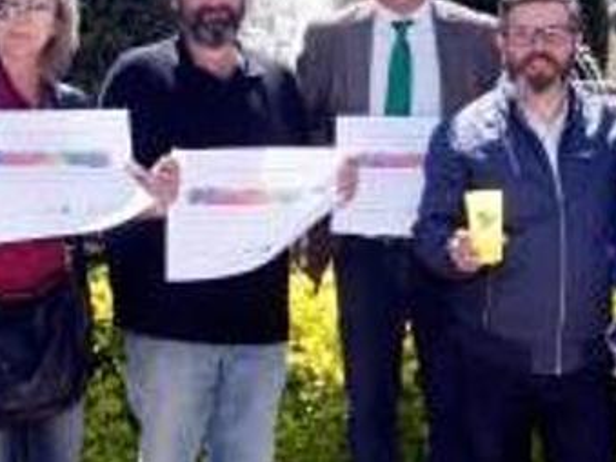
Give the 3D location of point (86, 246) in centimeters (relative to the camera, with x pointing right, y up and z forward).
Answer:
(-66, -5, 537)

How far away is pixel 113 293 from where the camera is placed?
17.4 ft

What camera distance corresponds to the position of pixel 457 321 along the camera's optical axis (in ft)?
16.7

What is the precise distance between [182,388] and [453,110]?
124 cm

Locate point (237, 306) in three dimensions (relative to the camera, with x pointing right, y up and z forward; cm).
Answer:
(-21, -22, 520)

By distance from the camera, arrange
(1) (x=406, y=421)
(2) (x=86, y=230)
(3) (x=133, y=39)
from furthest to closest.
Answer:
(3) (x=133, y=39)
(1) (x=406, y=421)
(2) (x=86, y=230)

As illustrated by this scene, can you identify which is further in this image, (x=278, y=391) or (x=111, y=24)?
(x=111, y=24)

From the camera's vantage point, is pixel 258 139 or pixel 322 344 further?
pixel 322 344

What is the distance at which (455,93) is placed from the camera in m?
5.64

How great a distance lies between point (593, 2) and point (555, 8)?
7.89 m

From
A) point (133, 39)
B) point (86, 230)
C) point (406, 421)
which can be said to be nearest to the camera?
point (86, 230)

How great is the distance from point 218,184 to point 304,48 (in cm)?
90

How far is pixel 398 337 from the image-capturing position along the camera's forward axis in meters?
5.74

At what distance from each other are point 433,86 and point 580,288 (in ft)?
3.54

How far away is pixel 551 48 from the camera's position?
4.82m

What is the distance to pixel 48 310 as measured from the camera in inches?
195

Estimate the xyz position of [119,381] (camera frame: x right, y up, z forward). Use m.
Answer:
(-0.67, -0.53, 6.31)

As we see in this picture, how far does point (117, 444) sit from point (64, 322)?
4.46 ft

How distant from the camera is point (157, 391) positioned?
5236 mm

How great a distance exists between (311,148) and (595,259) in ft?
3.00

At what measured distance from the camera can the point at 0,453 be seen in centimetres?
500

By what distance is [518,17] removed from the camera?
485 cm

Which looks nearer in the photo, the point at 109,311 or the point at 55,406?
the point at 55,406
